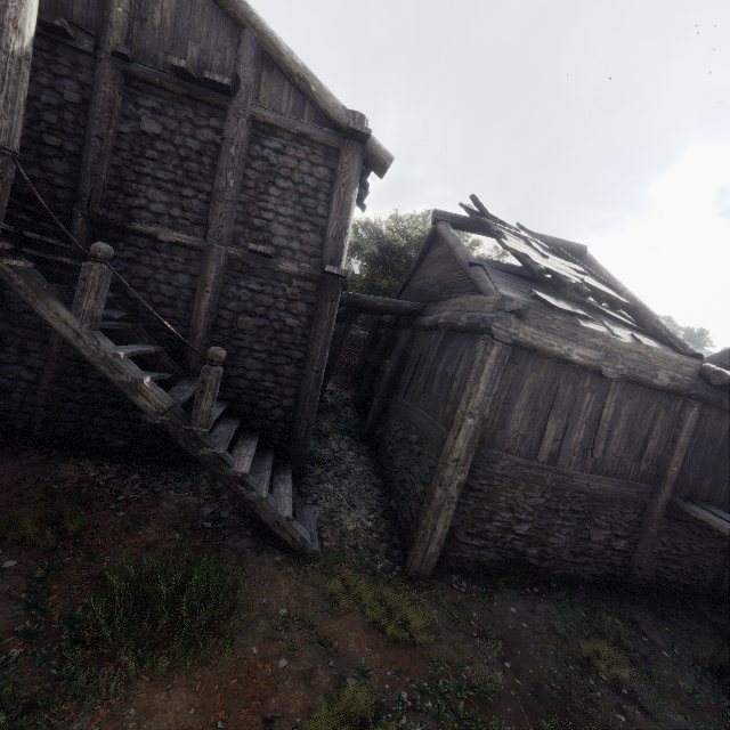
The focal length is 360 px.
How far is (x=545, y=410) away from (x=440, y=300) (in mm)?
4243

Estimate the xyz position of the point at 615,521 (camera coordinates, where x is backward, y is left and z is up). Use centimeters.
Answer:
(-783, -537, -337)

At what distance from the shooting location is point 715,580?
852 cm

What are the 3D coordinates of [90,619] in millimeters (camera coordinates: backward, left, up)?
(-4477, 3364, -3127)

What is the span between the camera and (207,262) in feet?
24.6

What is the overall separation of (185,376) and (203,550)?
11.0ft

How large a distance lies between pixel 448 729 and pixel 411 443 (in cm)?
484

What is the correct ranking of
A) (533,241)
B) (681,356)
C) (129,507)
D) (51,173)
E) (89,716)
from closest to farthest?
(89,716), (129,507), (51,173), (681,356), (533,241)

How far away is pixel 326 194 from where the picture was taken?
8.03 metres

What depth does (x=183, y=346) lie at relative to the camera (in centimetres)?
774

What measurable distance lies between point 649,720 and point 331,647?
4.64m

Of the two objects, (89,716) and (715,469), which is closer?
(89,716)

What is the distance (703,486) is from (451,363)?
635 centimetres

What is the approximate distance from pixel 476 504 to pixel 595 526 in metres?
2.87

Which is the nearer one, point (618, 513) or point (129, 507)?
point (129, 507)

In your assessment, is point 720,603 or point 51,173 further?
point 720,603

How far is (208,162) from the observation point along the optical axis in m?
7.47

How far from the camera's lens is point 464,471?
22.0ft

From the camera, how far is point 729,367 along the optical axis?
334 inches

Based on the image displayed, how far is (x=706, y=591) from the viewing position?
851 cm

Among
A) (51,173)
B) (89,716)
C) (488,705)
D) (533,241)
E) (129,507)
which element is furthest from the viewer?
(533,241)

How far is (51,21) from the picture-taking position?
632 centimetres

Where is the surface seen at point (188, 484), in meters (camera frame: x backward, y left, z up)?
(-7.46, 3.60, -2.44)
